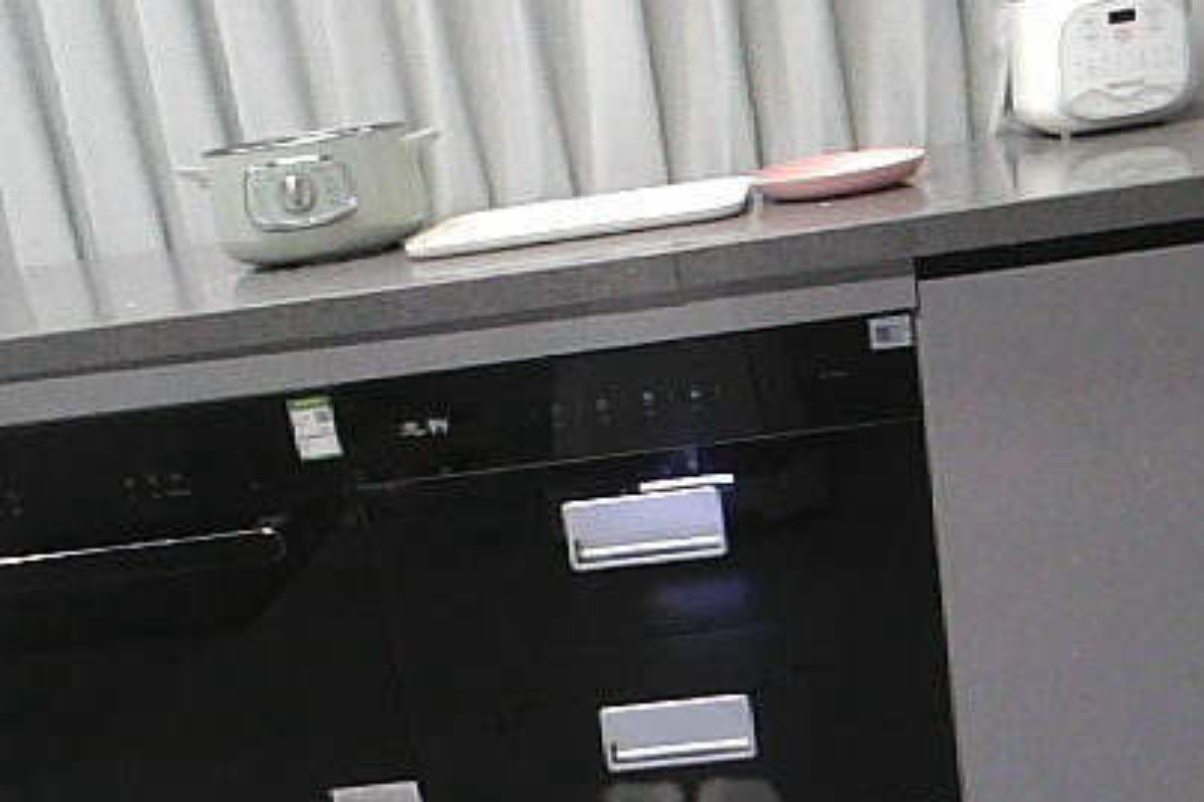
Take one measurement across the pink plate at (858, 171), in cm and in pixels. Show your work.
True span ≈ 17.7 cm
Edges: (755, 182), (918, 166)
Span in the image = sqrt((918 - 755)^2 + (182 - 166)^2) = 164 px
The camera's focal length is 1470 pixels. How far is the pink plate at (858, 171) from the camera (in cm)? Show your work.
Depth = focal length * true span / span in the image = 1470 * 17.7 / 164 = 158.7 cm
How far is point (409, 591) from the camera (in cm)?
156.1
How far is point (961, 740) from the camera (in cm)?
158.3
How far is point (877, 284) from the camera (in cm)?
141.9
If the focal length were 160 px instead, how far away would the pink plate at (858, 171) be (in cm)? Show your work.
Depth = focal length * true span / span in the image = 160 * 17.7 / 164 = 17.3 cm
